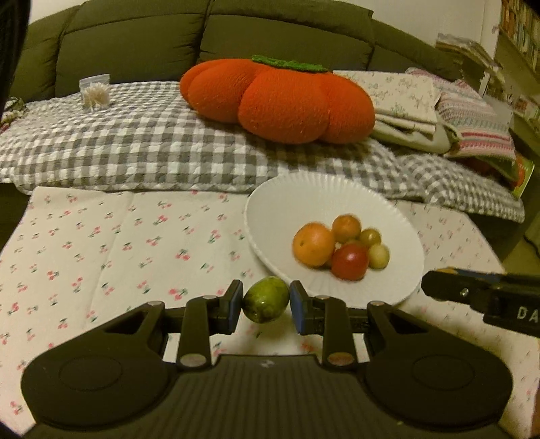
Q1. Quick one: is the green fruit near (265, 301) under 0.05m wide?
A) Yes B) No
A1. A

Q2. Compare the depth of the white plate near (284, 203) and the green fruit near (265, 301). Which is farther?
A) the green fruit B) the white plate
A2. B

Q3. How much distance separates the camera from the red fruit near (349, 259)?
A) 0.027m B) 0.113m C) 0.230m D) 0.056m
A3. C

